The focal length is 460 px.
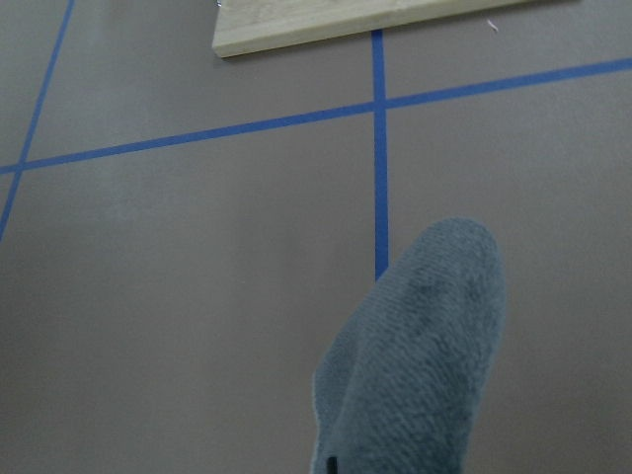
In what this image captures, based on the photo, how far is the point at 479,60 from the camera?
1.202 ft

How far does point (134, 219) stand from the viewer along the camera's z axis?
1.388 ft

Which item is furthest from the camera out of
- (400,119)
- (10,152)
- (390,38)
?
(10,152)

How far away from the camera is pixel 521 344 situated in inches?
11.22

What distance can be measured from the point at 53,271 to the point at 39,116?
0.21 meters

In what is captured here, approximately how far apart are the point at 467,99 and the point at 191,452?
1.105 ft

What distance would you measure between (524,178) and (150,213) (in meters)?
0.32

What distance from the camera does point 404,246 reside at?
1.088ft

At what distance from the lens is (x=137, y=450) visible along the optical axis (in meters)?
0.34

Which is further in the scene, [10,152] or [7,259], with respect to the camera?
[10,152]

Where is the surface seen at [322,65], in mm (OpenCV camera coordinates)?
(5, -155, 416)

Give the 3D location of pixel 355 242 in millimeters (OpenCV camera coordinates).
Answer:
(29, 5, 344)

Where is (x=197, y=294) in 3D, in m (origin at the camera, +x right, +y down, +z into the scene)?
(-0.098, 0.048, 0.373)

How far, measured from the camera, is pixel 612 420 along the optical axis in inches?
10.09

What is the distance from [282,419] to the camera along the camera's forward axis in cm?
31.6

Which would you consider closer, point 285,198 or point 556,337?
point 556,337

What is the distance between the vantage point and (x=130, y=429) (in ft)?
1.15

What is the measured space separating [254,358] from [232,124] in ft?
0.71

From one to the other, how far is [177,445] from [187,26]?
1.372ft

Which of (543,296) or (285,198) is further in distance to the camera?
(285,198)

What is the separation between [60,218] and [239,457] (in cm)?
29.9

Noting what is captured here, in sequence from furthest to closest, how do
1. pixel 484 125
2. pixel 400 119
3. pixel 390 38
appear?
pixel 390 38
pixel 400 119
pixel 484 125

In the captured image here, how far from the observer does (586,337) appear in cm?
27.5
